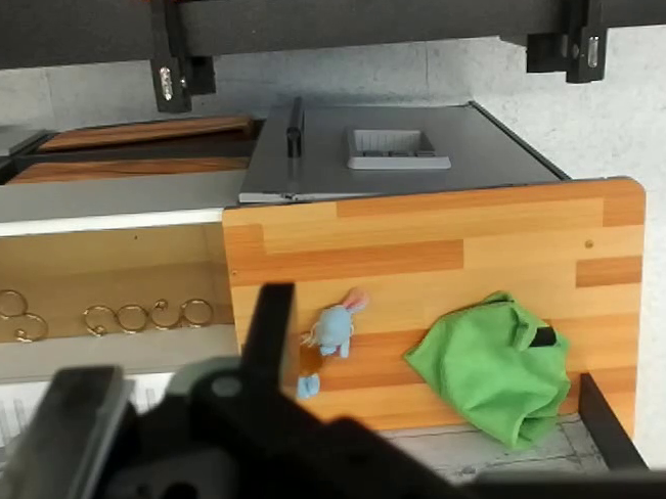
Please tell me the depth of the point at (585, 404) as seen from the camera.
777 millimeters

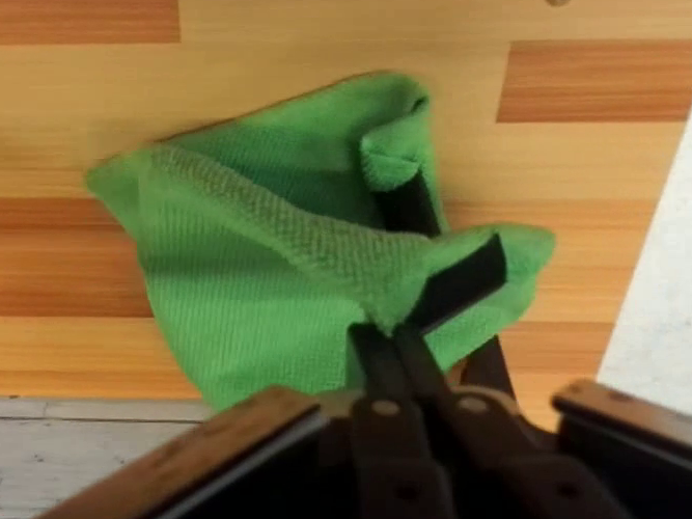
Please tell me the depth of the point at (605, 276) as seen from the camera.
312 millimeters

